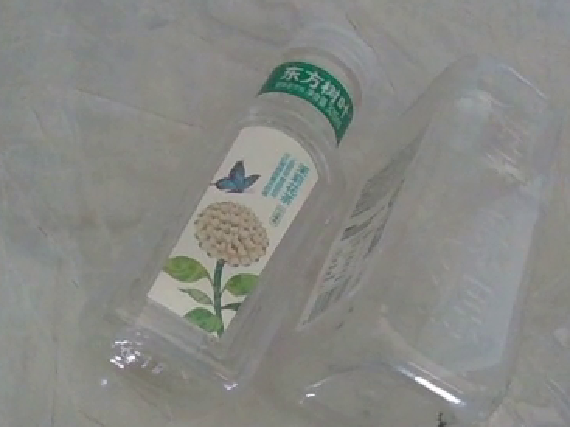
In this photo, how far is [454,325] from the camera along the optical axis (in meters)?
0.182

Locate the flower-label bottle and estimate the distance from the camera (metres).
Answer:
(238,247), 0.195 metres

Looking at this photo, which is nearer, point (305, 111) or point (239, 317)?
point (239, 317)

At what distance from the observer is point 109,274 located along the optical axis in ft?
0.775

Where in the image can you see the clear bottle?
[444, 236]

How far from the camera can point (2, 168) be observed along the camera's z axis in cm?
23.8

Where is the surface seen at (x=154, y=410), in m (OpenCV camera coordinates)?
(-0.048, 0.073, 0.221)

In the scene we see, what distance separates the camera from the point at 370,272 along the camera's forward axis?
190mm

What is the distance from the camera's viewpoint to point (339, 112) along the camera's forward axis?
249mm

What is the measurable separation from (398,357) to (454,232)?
4.8 cm

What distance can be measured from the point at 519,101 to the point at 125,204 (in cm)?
15.9

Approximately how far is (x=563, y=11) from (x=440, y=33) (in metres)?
0.110

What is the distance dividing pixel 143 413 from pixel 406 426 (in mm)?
95

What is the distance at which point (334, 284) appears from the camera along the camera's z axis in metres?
0.230

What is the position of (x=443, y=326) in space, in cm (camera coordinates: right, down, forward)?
(4.8, 3.4, 18.0)

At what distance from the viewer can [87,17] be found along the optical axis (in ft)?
0.912

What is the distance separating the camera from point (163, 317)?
181 mm

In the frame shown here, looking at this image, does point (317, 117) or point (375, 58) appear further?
point (375, 58)

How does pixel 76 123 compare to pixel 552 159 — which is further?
pixel 76 123
